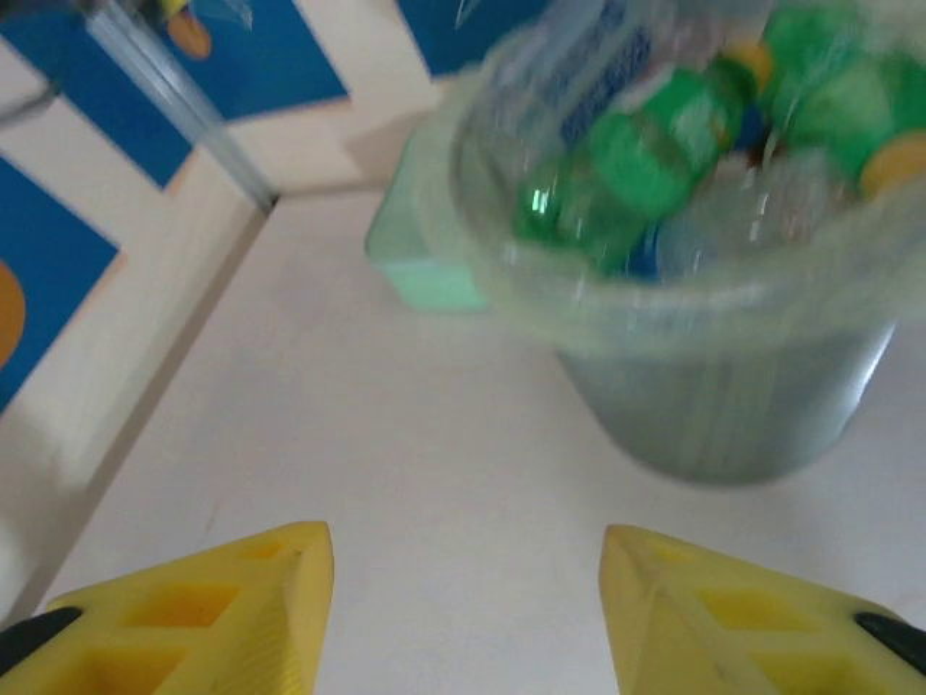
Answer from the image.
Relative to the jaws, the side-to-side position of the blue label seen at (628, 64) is 0.089 m right.
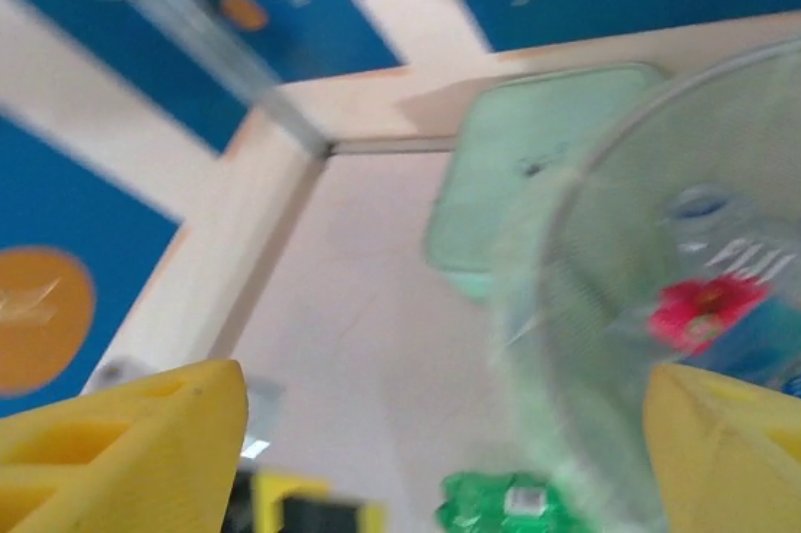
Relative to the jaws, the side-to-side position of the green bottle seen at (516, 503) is 0.057 m right.
